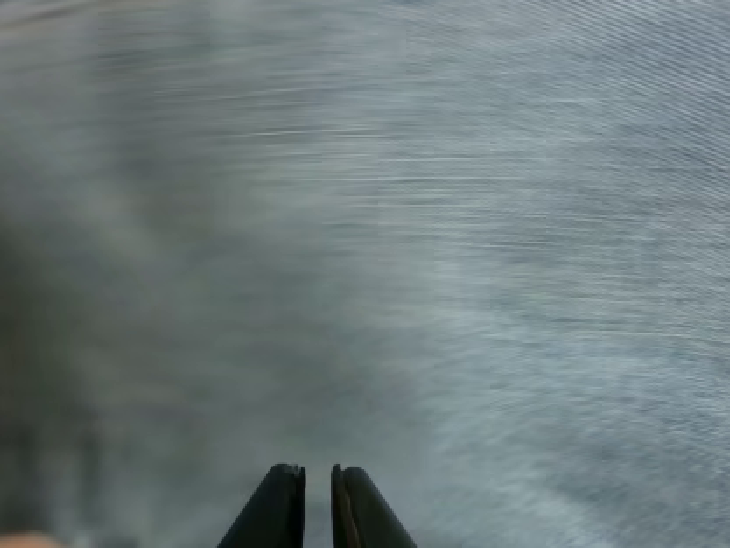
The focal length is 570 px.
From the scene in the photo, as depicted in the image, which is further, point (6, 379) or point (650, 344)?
point (6, 379)

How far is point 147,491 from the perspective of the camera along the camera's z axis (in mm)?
190

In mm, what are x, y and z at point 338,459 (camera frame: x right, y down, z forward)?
(-8, 57, 175)

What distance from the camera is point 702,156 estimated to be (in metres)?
0.124

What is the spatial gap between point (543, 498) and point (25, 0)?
22.2cm

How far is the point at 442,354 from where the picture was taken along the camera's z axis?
0.155 m

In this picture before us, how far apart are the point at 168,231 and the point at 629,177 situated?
0.131 m

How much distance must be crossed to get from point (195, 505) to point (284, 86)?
0.137 metres

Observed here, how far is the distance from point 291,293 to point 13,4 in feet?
0.453

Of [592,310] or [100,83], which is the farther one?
[100,83]

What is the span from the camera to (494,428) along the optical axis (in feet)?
0.506

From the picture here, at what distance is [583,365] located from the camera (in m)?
0.142

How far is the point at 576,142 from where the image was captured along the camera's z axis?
0.132 m

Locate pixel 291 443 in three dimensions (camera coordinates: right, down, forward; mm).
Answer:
(-23, 54, 178)

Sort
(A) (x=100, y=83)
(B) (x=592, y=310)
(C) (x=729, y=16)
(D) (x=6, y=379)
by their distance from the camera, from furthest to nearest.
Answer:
(D) (x=6, y=379) > (A) (x=100, y=83) > (B) (x=592, y=310) > (C) (x=729, y=16)

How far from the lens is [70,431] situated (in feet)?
0.636

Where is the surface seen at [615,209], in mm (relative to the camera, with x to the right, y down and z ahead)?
(56, -14, 132)

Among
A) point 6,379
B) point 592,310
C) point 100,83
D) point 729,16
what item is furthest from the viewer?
point 6,379

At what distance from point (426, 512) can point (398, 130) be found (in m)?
0.109

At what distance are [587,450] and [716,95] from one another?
86 millimetres

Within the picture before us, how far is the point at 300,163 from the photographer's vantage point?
15.7cm

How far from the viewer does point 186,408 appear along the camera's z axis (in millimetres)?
179
